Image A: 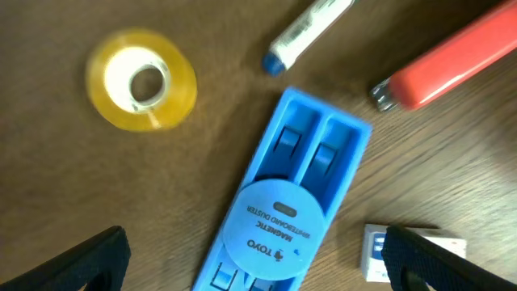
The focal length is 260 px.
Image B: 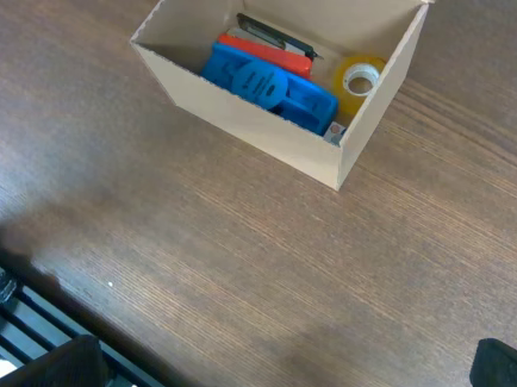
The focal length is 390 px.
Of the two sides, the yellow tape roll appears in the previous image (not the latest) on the left.
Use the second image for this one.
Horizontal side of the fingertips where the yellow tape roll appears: right
